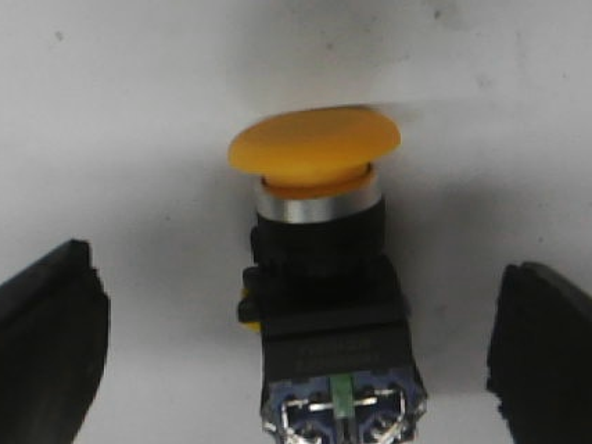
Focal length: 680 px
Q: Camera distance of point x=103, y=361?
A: 11.4 cm
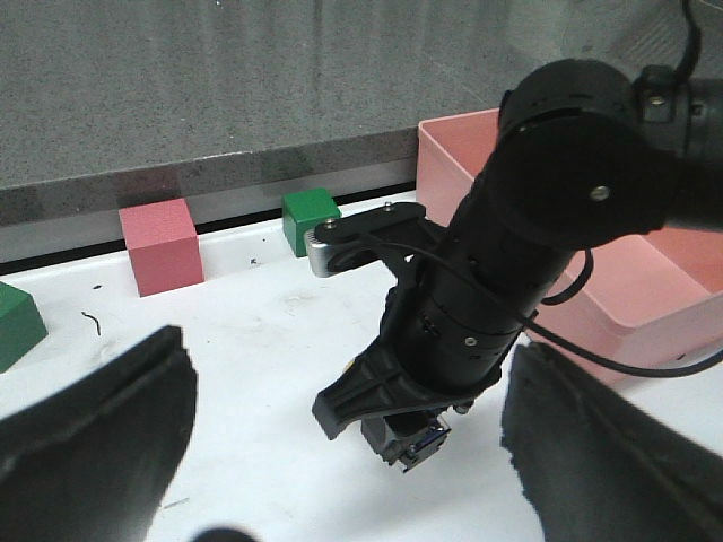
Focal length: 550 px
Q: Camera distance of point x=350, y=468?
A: 40.6 cm
